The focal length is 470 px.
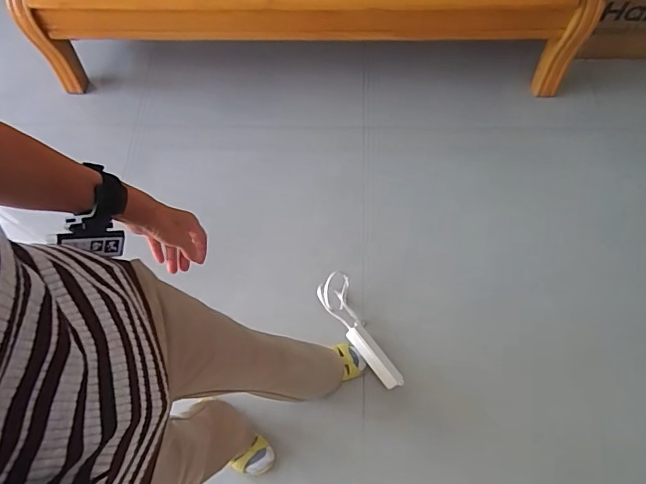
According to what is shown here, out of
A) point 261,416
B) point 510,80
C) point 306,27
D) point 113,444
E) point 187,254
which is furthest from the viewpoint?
point 510,80

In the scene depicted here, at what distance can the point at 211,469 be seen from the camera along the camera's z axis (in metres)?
0.980

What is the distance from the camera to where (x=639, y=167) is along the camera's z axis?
4.739 ft

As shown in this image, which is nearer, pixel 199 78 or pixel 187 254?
pixel 187 254

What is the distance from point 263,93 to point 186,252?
108.1 centimetres

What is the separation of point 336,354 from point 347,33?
88.8 centimetres

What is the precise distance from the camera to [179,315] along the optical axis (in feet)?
1.839

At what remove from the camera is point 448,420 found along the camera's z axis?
118.8cm

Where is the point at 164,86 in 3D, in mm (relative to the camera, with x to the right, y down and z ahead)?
(-540, -530, 1600)

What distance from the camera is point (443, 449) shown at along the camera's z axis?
1163mm

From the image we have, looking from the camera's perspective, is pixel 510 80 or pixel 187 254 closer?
pixel 187 254

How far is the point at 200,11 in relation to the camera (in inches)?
49.63

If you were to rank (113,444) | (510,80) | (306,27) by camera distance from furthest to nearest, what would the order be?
1. (510,80)
2. (306,27)
3. (113,444)

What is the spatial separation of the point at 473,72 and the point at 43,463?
5.165 feet

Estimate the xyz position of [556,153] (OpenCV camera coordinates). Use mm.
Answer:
(732, -279, 1489)

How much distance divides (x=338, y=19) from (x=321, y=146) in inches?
15.01

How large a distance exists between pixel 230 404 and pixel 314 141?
2.748 feet

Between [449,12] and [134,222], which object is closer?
[134,222]

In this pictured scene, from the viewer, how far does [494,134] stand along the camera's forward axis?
1.521 m

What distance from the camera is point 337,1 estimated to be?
48.55 inches

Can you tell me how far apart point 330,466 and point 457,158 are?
3.213ft

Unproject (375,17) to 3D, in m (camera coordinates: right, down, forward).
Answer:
(0.143, -0.613, 1.286)

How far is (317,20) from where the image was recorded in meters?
1.268
